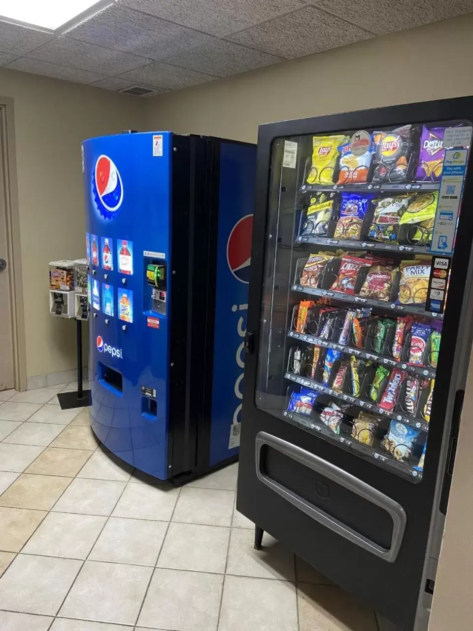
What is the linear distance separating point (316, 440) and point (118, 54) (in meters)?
2.53

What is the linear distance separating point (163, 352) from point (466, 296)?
1.59 metres

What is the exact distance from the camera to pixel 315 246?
81.6 inches

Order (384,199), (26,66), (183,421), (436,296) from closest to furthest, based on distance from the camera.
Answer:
1. (436,296)
2. (384,199)
3. (183,421)
4. (26,66)

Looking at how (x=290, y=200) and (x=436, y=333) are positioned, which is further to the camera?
(x=290, y=200)

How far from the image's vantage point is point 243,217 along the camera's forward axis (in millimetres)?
2627

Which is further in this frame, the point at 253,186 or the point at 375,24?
the point at 253,186

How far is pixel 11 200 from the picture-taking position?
11.8 feet

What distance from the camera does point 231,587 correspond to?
2010 millimetres

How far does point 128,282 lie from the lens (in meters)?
2.61

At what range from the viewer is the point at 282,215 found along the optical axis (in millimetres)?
2006

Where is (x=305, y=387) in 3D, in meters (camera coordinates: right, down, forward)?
(0.31, 0.32, 2.11)

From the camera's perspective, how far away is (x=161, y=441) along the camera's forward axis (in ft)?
8.55

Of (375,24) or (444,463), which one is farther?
(375,24)

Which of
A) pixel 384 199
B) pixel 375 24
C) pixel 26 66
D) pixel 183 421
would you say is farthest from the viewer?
pixel 26 66

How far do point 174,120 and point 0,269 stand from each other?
1.86 meters

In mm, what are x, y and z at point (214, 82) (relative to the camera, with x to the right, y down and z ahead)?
(-163, -1700, 3400)

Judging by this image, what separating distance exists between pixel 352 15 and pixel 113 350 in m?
2.14

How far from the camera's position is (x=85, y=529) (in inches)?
91.7

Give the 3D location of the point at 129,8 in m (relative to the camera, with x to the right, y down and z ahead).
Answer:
(-0.49, -1.41, 2.14)

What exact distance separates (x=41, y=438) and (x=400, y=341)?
8.32ft

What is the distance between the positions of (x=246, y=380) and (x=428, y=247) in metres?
0.96

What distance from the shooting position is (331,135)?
1.84 metres
